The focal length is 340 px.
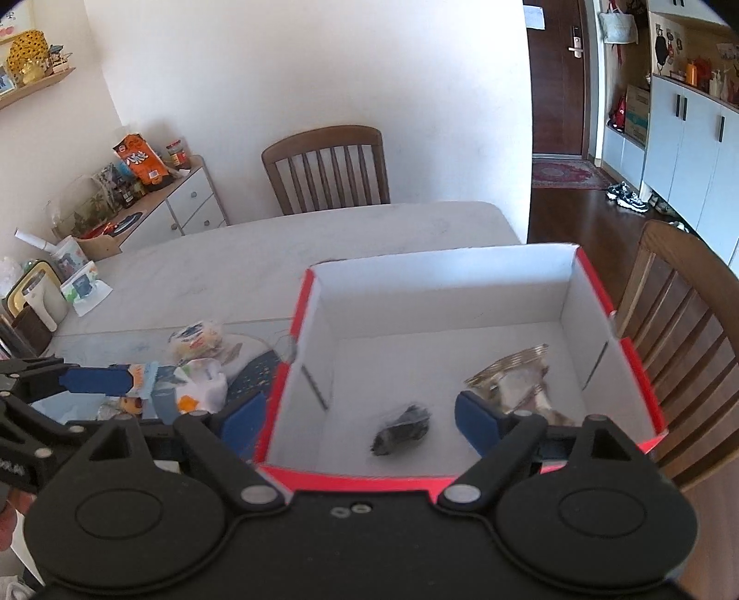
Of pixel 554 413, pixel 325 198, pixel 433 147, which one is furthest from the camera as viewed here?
pixel 325 198

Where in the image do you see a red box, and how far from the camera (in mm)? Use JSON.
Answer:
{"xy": [599, 339], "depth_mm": 249}

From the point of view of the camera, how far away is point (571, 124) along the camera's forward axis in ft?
7.192

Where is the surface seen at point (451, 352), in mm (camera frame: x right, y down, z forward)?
(95, 40, 362)

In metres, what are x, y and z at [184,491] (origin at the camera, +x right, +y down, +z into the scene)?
(-0.033, 0.033, 0.051)

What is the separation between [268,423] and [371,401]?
13.7cm

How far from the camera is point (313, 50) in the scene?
2.915 ft

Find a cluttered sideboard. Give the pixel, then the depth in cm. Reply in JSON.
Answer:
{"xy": [153, 203], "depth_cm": 97.0}

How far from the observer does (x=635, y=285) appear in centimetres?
52.7

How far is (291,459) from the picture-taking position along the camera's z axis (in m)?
0.247

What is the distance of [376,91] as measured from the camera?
99.1cm

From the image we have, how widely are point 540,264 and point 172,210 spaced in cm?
116.4

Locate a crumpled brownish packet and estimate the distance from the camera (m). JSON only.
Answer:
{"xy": [513, 379], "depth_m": 0.275}

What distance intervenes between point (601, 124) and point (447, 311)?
287.5 cm

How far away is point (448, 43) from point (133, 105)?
49.16 inches

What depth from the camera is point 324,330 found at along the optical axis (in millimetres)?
361

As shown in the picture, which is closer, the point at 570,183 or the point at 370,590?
the point at 370,590

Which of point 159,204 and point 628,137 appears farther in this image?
point 628,137

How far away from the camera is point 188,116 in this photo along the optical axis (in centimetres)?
105.8

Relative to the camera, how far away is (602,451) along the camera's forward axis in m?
0.069
